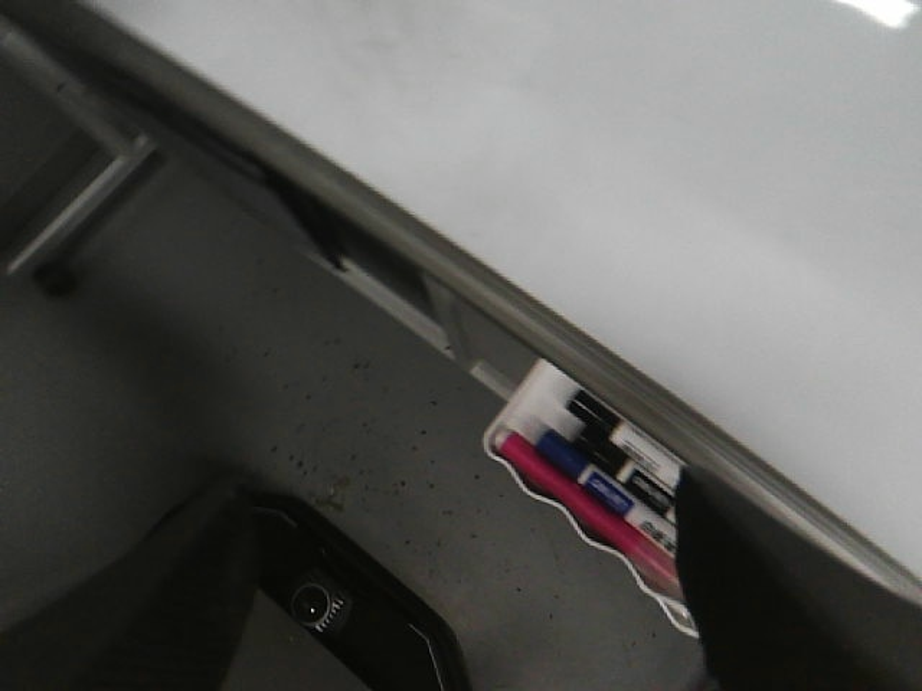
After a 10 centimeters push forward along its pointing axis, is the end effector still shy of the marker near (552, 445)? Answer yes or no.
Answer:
yes
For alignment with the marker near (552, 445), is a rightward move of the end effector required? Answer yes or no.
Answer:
yes
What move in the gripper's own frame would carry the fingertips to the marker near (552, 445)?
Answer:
5.4 centimeters right; 14.1 centimeters down; 27.0 centimeters forward
